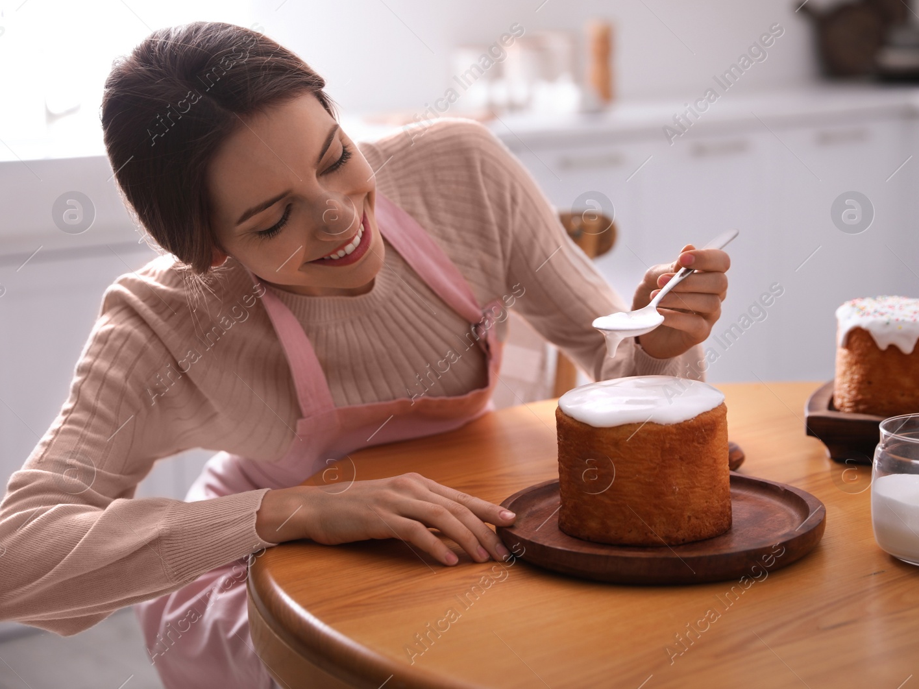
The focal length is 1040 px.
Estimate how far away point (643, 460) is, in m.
0.832
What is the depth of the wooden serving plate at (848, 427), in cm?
105.1
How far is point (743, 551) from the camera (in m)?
0.809
